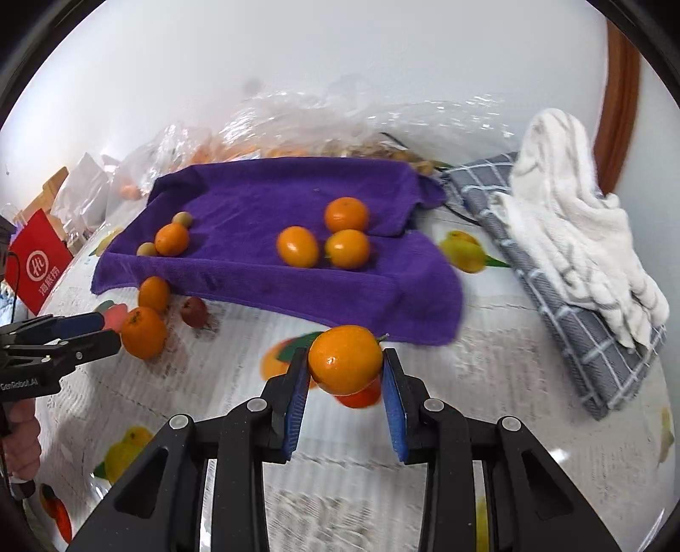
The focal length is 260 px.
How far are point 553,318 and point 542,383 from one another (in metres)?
0.055

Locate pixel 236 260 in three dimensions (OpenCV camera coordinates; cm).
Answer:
(-10.1, -2.7, 23.1)

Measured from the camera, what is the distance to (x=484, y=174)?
26.9 centimetres

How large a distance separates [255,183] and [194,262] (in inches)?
7.65

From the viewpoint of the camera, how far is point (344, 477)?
0.120 m

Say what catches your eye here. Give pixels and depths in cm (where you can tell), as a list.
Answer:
- orange kumquat (345, 359): 10.2 cm
- purple towel (264, 204): 29.6 cm
- red box (38, 263)
- grey checked cloth (565, 306): 15.4 cm
- white towel (574, 238)

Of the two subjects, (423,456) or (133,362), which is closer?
(423,456)

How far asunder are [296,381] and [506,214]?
0.765 ft

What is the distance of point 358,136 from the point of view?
31.2 cm

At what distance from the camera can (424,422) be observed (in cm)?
7.2

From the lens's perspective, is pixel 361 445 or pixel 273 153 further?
pixel 273 153

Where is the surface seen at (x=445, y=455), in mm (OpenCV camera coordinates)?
(26, 43, 54)

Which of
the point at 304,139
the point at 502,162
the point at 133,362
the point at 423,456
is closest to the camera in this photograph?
the point at 423,456

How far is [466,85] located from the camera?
0.288 metres

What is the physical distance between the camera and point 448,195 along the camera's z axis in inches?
12.04

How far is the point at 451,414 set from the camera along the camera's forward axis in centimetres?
7.0

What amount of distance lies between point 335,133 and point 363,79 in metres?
0.090

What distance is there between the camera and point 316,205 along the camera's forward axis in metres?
0.287
